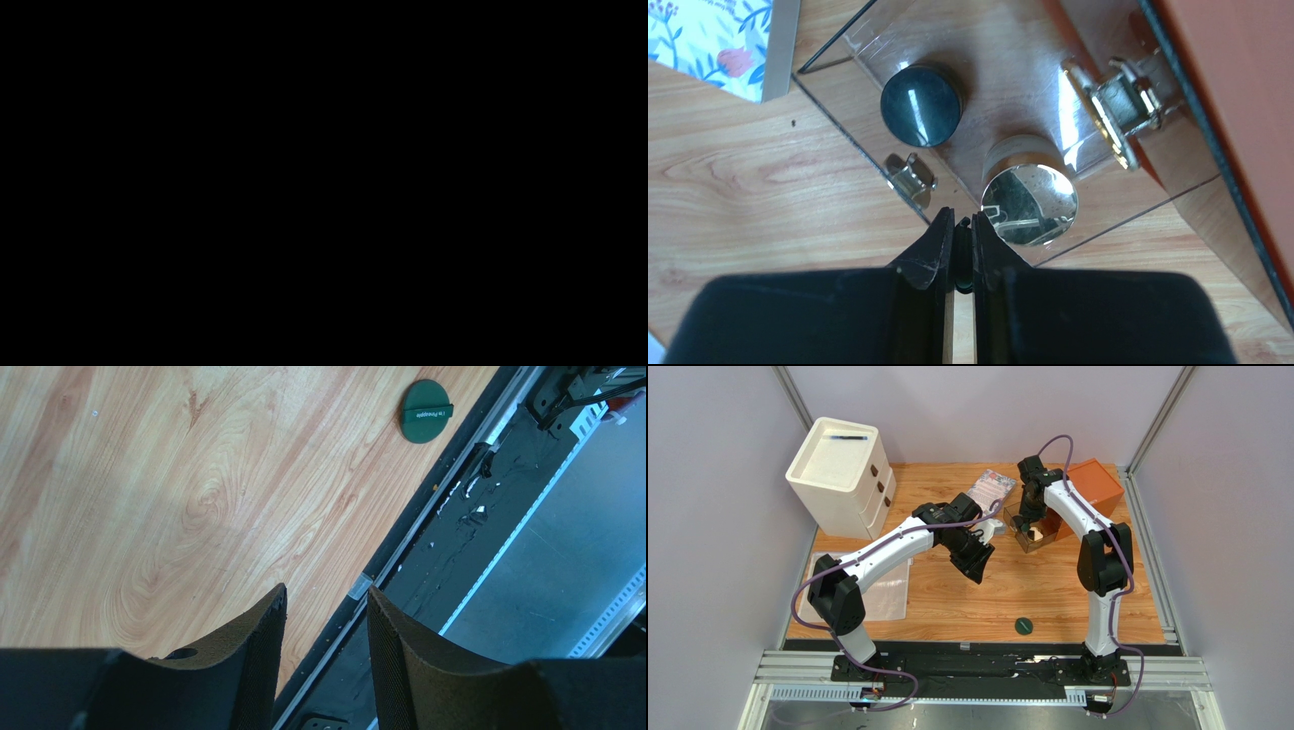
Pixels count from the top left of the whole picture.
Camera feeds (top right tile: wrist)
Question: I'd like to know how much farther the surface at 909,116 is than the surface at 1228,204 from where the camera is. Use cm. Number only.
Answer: 9.8

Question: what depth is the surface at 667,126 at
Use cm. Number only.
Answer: 23.8

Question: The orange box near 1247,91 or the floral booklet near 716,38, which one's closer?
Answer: orange box

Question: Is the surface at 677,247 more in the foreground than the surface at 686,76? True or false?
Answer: false

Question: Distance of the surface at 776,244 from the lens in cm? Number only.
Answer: 28.0

